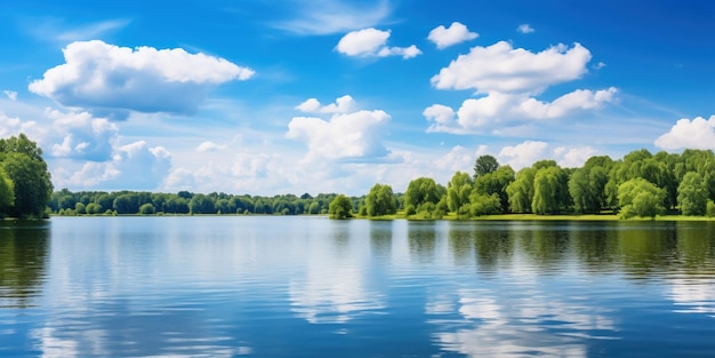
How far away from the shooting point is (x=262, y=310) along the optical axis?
27.8m

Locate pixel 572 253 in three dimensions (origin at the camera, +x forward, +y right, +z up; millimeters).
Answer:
(59031, 18682, -6442)

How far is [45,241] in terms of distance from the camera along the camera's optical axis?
256 feet

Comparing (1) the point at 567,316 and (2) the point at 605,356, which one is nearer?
(2) the point at 605,356

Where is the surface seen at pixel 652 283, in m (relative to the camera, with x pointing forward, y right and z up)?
(36.41, 15.80, -5.56)

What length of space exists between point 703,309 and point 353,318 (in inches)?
562

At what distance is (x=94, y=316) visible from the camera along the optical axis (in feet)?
86.6

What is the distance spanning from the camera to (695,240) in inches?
3009

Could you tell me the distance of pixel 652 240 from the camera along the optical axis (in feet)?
254

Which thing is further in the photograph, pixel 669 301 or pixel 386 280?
pixel 386 280

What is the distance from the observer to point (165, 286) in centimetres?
3634

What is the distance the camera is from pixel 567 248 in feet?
214

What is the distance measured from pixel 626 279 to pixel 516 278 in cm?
601

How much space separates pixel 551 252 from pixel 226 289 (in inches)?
1383

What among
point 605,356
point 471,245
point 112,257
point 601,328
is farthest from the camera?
point 471,245

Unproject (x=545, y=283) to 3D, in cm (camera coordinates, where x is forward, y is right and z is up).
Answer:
(3703, 1023, -566)

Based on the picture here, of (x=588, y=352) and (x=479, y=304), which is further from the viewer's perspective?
(x=479, y=304)

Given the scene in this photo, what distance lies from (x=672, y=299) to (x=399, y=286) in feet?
43.1

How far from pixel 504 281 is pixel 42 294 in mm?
23738

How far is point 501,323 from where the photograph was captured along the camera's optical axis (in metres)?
24.5

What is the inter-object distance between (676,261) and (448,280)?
21.1 metres

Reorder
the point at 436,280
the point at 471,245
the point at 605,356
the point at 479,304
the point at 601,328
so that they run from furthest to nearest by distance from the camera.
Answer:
the point at 471,245
the point at 436,280
the point at 479,304
the point at 601,328
the point at 605,356

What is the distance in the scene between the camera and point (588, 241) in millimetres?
76750
